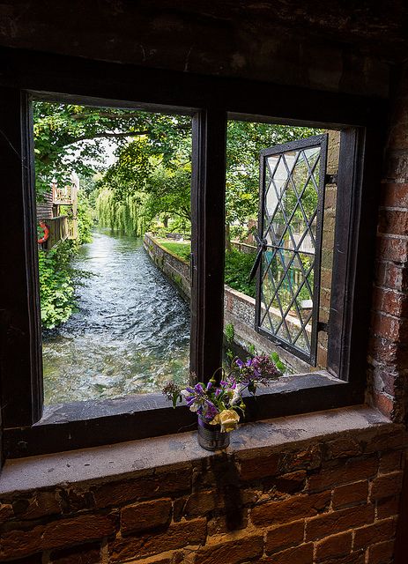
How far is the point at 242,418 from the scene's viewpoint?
1541mm

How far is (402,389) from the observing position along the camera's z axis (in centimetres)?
159

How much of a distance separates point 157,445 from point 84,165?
5.98 meters

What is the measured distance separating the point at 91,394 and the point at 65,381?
1.73ft

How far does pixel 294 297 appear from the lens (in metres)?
2.71

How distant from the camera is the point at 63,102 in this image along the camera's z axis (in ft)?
4.37

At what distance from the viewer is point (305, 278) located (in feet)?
8.46

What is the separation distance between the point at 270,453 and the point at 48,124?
5.80 metres

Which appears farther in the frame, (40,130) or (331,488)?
(40,130)

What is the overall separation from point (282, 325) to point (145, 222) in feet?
41.5

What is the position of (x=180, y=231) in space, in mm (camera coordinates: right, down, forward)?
(-724, -1542, 12031)

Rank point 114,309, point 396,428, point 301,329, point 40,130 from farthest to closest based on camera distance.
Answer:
1. point 114,309
2. point 40,130
3. point 301,329
4. point 396,428

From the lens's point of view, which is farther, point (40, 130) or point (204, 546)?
point (40, 130)

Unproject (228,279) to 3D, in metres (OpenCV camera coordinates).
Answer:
(0.48, -0.04, 7.74)

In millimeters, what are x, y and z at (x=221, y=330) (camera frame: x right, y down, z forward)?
(66, 179, 1478)

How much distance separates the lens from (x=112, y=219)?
15383mm

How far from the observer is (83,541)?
1.26m

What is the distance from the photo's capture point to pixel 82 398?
4.77 meters

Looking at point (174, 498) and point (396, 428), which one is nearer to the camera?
point (174, 498)

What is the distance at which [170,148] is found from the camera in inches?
258

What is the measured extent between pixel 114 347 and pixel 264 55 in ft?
18.7

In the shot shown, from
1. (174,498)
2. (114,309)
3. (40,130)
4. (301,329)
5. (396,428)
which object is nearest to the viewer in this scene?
(174,498)

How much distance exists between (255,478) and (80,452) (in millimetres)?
628
